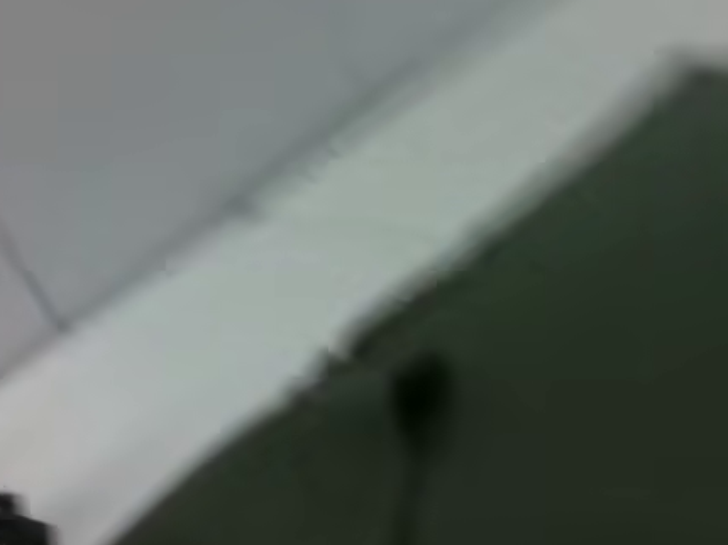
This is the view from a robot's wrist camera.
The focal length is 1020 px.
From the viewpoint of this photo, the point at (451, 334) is 661 millimetres away.
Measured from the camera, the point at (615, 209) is 727 millimetres away.
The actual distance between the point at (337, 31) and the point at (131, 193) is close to 269 millimetres.
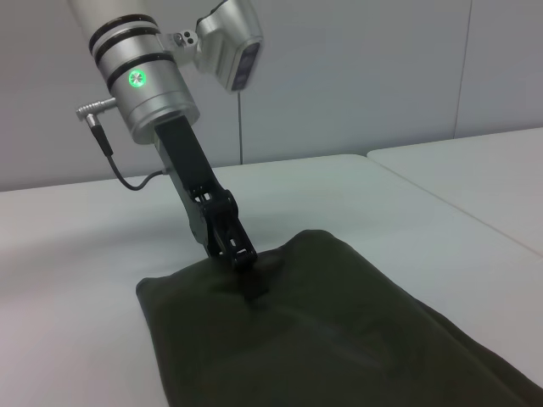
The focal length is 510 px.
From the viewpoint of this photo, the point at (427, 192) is 681 millimetres away.
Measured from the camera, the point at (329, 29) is 766 millimetres away.
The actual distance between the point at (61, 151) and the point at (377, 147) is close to 494 millimetres.
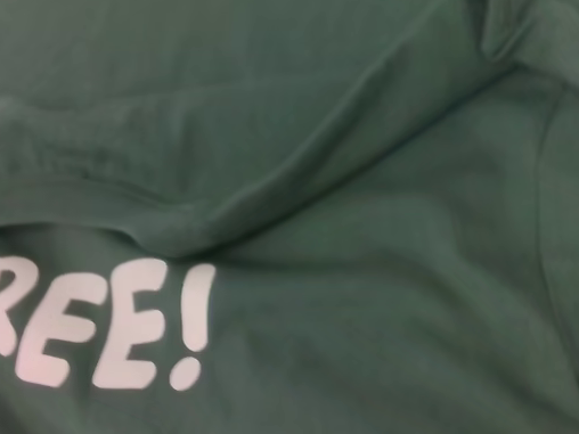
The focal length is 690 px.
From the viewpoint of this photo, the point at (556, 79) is 247 millimetres away.
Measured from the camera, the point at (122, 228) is 280 millimetres away.
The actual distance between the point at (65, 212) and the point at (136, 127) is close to 49 millimetres.
